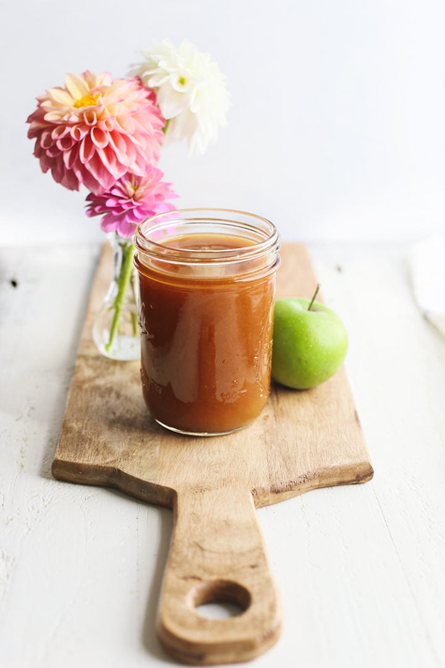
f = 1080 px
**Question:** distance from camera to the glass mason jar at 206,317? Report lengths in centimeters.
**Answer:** 60.7

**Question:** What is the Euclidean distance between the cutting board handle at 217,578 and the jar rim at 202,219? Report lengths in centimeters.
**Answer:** 23.1

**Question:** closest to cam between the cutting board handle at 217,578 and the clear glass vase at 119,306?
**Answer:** cutting board handle

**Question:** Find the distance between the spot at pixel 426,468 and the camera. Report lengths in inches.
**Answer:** 24.9

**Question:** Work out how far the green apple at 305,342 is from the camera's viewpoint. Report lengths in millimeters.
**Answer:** 668

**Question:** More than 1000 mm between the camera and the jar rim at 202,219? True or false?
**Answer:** false

